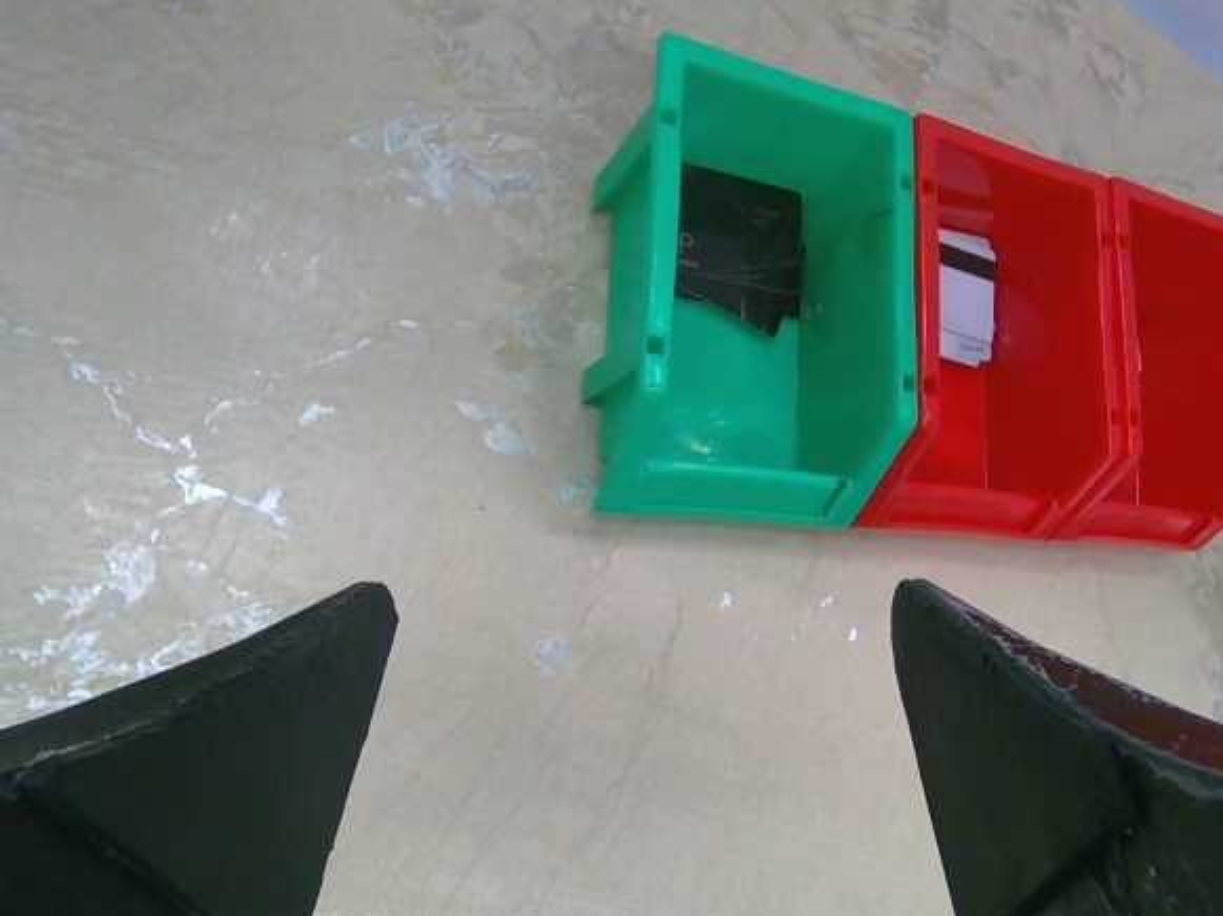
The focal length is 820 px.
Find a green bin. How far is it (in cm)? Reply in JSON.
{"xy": [727, 422], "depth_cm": 38.9}
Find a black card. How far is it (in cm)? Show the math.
Position in the image: (742, 253)
Edges: (737, 317), (745, 180)
Span in the image = sqrt((745 - 737)**2 + (317 - 180)**2) = 137 px
Physical span ~ 6.8 cm
Distance from the camera = focal length * physical span / span in the image = 820 * 6.8 / 137 = 40.7 cm
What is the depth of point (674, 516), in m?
0.371
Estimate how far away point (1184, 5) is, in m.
0.556
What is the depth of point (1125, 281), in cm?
39.4
